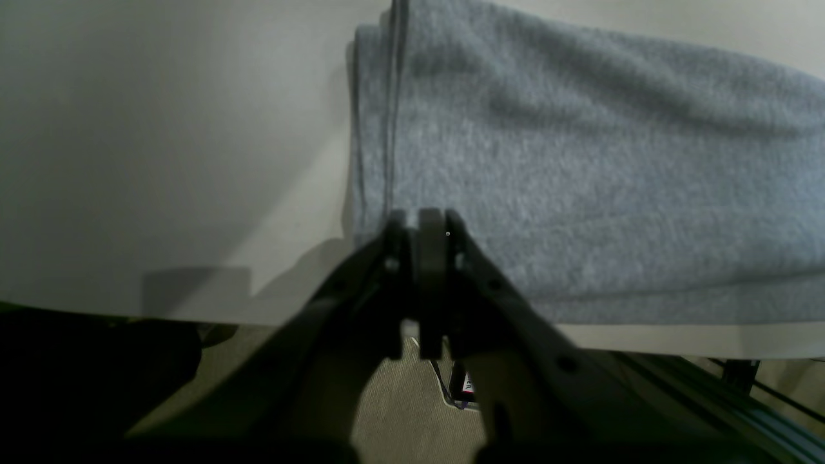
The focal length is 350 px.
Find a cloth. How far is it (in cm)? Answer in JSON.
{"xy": [617, 149], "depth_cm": 17.7}
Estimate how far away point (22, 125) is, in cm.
15.5
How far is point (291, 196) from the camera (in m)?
0.17
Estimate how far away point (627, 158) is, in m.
0.18
